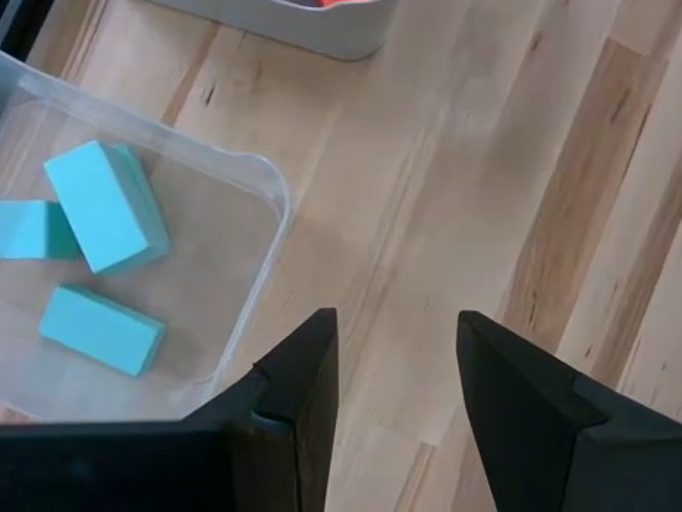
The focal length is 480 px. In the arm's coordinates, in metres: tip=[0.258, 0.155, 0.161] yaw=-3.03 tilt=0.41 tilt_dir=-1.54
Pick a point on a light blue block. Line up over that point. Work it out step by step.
Light blue block: at (106, 330)
Where the gripper would land: (376, 303)
Error right in the image ~ -0.149 m
Error up in the image ~ -0.012 m
Image right, in the arm's axes = (cos(yaw), sin(yaw)) = (cos(-3.03), sin(-3.03)) = (-0.994, -0.111)
Image up, in the arm's axes = (-sin(yaw), cos(yaw)) = (0.111, -0.994)
Move = error right * image right + error up * image up = -0.149 * (-0.994, -0.111) + (-0.012) * (0.111, -0.994) = (0.147, 0.028) m
Goal = tip + move = (0.258, 0.155) + (0.147, 0.028) = (0.405, 0.183) m
Length of the move = sqrt(0.147**2 + 0.028**2) = 0.150 m
Lined up before the move (within 0.02 m)? 0.150 >= 0.02, so no
